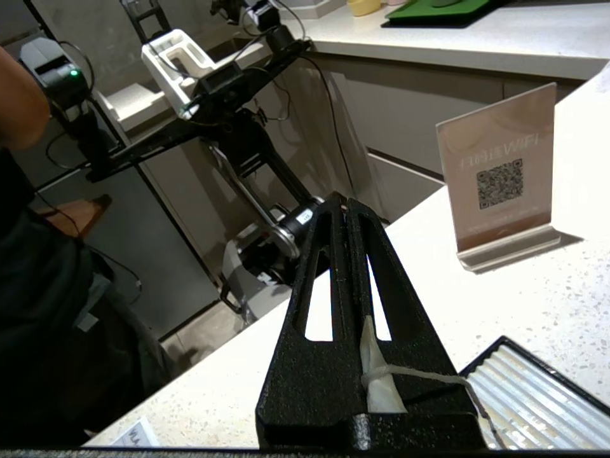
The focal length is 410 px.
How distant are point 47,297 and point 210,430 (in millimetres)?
252

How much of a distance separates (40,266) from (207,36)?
159.5 centimetres

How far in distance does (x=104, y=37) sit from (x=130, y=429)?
1.680 meters

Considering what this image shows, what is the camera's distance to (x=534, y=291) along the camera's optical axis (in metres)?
0.370

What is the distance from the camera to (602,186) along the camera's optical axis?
1.438 ft

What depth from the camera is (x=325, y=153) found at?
1697 mm

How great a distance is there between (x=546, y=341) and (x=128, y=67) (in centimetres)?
183.5

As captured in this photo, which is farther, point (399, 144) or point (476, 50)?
point (399, 144)

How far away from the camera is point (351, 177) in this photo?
163.5 centimetres

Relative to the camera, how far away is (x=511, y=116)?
346mm

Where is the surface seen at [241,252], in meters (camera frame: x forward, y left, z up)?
(1.517, 0.232, -0.087)

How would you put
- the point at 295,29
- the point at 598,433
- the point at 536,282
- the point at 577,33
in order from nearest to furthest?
1. the point at 598,433
2. the point at 536,282
3. the point at 577,33
4. the point at 295,29

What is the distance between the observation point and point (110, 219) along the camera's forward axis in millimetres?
1433

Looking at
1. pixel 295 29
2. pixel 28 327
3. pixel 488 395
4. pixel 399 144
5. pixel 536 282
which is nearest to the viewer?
pixel 488 395

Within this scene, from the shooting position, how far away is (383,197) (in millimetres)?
1515

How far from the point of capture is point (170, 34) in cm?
117.6

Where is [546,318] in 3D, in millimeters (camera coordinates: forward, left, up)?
(346, -204, -76)

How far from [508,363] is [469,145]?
22.8 cm

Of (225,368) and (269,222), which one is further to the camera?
(269,222)

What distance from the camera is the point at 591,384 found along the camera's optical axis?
0.296 metres

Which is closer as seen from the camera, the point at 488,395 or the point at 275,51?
the point at 488,395

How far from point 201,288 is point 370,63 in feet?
3.581

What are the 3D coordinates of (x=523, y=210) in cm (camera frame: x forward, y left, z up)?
(40.3, -21.4, 1.8)
